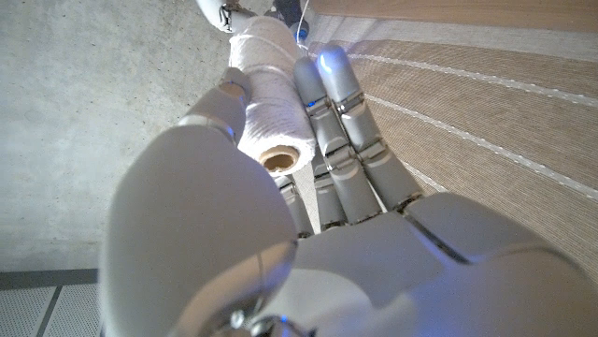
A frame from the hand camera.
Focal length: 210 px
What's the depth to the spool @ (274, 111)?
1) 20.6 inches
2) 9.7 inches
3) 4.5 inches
3
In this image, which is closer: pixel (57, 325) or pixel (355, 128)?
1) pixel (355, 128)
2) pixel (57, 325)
1
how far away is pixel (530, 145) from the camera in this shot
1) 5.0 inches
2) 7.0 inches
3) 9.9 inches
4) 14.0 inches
4
